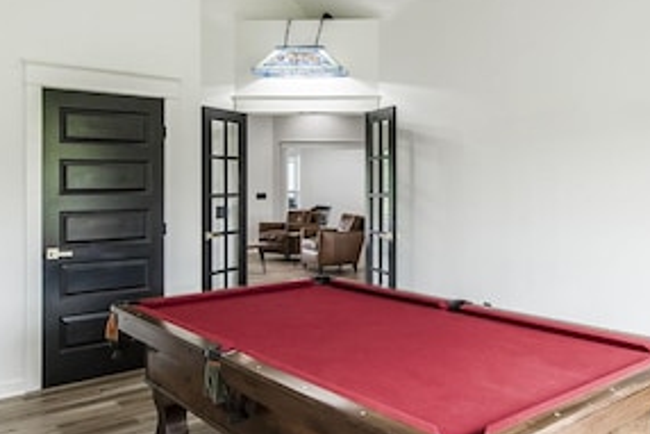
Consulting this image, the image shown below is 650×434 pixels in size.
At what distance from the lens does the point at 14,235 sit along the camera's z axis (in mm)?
4400

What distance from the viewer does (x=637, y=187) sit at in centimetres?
358

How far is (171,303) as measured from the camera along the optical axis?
3073 millimetres

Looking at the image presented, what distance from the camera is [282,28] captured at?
19.1ft

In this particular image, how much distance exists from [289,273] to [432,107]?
478cm

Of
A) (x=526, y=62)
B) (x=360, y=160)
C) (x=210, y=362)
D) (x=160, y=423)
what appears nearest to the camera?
(x=210, y=362)

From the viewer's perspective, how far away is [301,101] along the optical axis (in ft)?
18.9

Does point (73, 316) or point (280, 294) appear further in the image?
point (73, 316)

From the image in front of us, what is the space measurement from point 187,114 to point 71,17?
1008mm

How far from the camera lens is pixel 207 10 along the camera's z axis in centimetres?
569

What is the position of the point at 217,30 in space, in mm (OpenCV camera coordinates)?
(-920, -1683, 5744)

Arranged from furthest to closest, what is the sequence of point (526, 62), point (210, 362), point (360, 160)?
point (360, 160) → point (526, 62) → point (210, 362)

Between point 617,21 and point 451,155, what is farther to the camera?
point 451,155

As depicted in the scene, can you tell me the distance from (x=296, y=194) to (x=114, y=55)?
337 inches

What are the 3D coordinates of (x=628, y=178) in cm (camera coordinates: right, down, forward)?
(189, -24, 363)

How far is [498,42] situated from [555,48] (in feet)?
1.83

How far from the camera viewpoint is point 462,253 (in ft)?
16.2

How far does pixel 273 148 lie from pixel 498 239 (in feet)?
25.1

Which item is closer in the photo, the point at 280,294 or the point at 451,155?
the point at 280,294

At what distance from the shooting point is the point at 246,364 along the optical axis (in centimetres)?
205

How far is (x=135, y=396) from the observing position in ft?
13.9

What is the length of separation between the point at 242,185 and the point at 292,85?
1.03m

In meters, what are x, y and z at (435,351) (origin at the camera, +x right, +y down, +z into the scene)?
(0.39, 0.46, 2.17)
